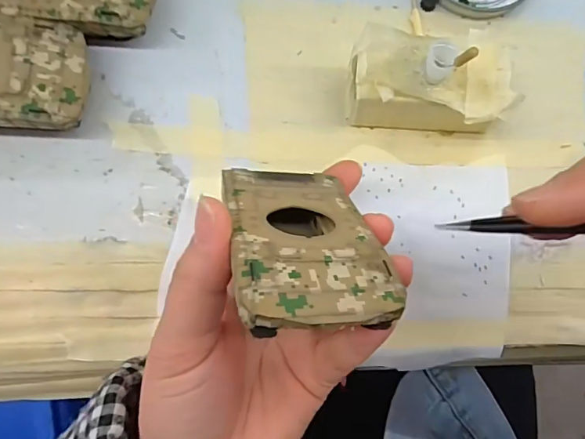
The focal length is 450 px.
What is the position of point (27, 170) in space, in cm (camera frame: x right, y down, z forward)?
(-13.2, -2.2, 26.1)

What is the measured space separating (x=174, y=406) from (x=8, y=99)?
0.169 m

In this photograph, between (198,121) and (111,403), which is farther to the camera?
(198,121)

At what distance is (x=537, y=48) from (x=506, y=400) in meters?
0.302

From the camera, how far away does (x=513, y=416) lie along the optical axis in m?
0.385

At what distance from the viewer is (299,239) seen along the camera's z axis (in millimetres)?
152

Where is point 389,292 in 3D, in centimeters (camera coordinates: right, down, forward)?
(3.0, 2.2, 13.3)

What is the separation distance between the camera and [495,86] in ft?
0.737

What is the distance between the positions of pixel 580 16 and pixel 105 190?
0.290 metres

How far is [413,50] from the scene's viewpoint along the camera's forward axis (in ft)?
0.762

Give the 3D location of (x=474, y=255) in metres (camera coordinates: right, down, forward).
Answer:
(0.102, 0.020, 0.240)

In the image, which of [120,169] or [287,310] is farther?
[120,169]

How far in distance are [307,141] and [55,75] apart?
0.403 ft

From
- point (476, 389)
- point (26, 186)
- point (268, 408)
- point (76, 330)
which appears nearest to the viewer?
point (268, 408)

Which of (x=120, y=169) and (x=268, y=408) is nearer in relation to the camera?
(x=268, y=408)

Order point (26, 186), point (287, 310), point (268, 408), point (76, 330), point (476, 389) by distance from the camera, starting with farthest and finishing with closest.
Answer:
point (476, 389)
point (26, 186)
point (76, 330)
point (268, 408)
point (287, 310)

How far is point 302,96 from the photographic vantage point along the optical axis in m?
0.266

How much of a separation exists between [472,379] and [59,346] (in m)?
0.327

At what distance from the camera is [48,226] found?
0.832 feet

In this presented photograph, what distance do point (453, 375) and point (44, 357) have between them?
0.313 meters

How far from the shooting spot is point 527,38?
0.266 meters

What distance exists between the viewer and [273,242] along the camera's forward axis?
0.490ft

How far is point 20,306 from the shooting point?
0.240 m
